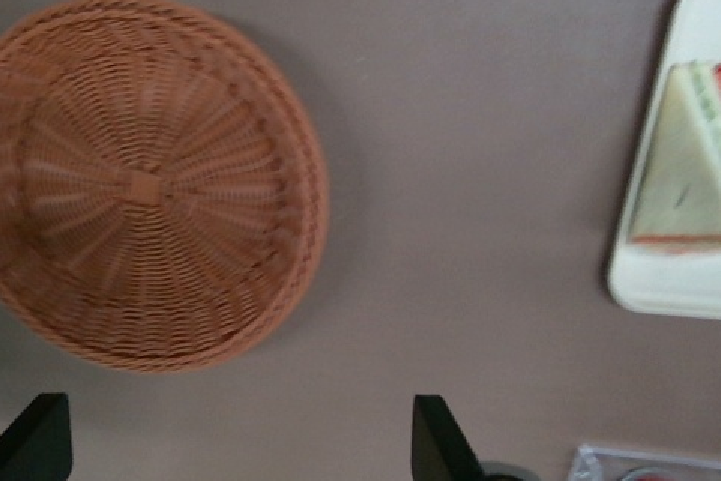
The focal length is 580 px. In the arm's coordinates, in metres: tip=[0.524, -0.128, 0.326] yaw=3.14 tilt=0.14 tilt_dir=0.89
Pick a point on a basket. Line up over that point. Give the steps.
Basket: at (137, 166)
Spot straight below the gripper: (302, 186)
Error right in the image ≈ -0.136 m
Error up in the image ≈ 0.007 m
Image right, in the arm's axes = (cos(yaw), sin(yaw)) = (cos(3.14), sin(3.14)) = (-1.000, 0.002)
Image up, in the arm's axes = (-sin(yaw), cos(yaw)) = (-0.002, -1.000)
Move = error right × image right + error up × image up = -0.136 × (-1.000, 0.002) + 0.007 × (-0.002, -1.000) = (0.136, -0.007) m
New position = tip + move = (0.524, -0.128) + (0.136, -0.007) = (0.660, -0.135) m
Distance to move = √(0.136² + (-0.007)²) = 0.136 m
Lined up to begin with (within 0.02 m)? 0.136 ≥ 0.02, so no
